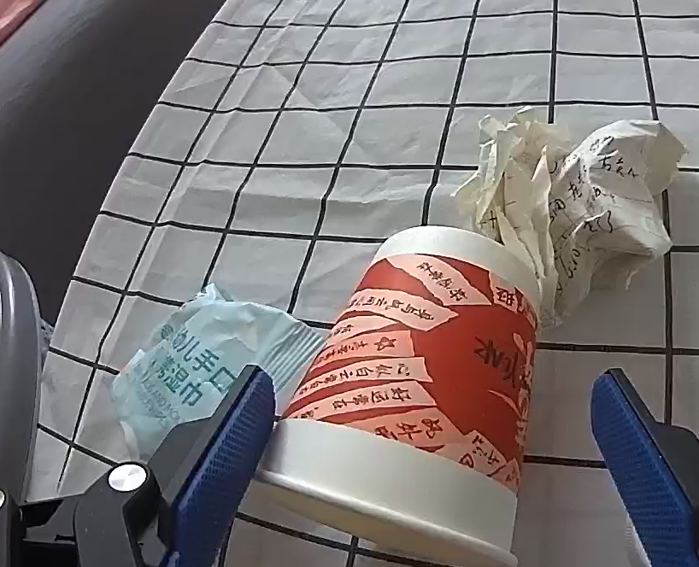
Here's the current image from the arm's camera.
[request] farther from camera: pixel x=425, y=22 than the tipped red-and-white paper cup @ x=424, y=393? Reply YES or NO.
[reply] YES
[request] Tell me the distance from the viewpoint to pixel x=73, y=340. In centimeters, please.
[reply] 23.5 cm
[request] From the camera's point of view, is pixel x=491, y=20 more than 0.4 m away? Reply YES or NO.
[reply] NO
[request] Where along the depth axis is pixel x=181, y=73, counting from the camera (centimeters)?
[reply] 30.4 cm
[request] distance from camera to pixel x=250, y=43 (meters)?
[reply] 0.311 m
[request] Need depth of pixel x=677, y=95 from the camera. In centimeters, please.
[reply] 19.0 cm
